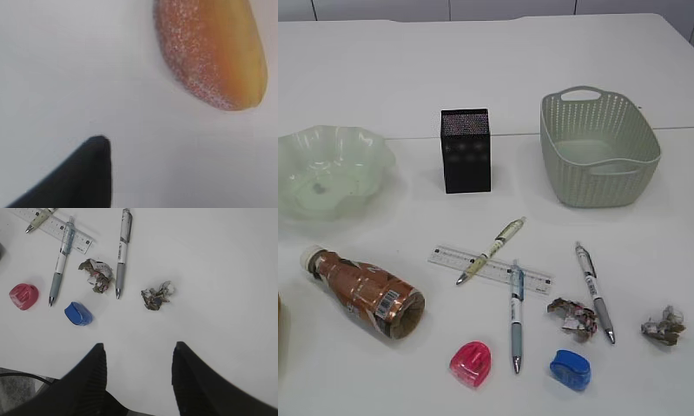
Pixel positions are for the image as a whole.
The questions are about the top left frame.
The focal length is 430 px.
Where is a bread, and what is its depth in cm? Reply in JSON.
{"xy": [211, 22], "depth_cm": 25.0}
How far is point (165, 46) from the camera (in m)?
0.27
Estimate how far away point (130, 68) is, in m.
0.31
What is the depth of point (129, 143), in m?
0.31
